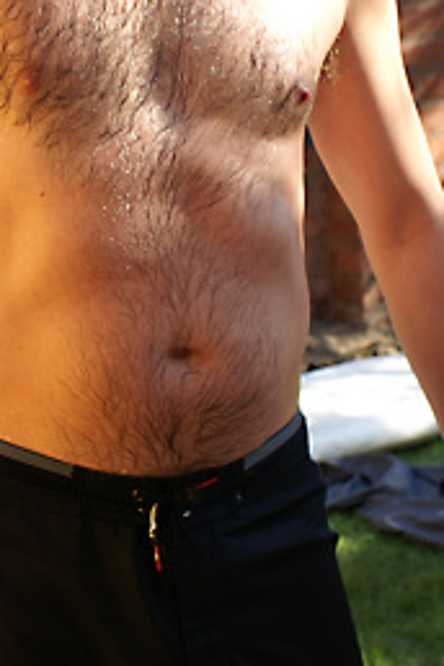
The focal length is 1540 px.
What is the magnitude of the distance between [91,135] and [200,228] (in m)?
0.20

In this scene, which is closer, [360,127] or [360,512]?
[360,127]

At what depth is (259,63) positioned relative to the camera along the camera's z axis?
200 centimetres

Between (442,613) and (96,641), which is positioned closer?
(96,641)

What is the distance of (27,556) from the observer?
1.95m

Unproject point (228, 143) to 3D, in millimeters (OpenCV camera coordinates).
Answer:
(9, -246, 1990)

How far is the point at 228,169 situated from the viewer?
199 centimetres

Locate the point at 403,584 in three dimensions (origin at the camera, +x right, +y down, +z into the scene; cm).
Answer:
(51, 71, 448)

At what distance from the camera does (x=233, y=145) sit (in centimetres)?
200

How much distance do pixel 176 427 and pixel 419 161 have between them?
64 centimetres

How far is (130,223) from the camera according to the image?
1911 millimetres

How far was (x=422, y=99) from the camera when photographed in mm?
6710

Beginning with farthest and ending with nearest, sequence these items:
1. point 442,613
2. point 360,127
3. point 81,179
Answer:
point 442,613, point 360,127, point 81,179

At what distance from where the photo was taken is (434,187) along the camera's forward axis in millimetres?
2368

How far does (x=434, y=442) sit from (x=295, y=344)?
354cm

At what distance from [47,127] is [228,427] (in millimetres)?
464

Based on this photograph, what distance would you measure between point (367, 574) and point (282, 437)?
2510mm

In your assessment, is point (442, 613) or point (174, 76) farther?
point (442, 613)

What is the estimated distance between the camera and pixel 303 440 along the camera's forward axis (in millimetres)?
2205

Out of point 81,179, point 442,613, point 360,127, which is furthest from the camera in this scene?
point 442,613

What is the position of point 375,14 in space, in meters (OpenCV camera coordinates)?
(0.23, -0.47, 2.26)

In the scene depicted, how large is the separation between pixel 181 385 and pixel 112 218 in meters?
0.24

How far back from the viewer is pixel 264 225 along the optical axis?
2.06 m
